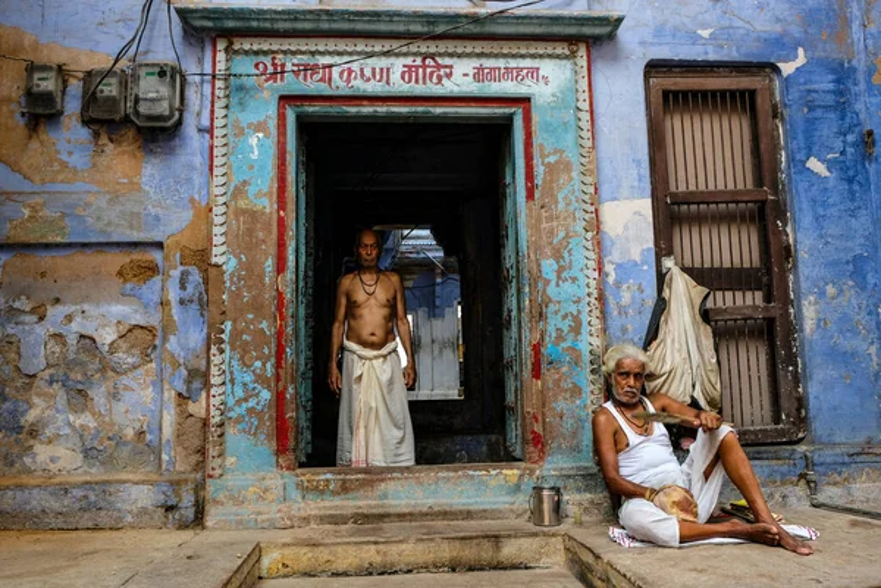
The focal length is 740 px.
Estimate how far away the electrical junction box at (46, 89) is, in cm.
470.3
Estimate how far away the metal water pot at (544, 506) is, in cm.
442.6
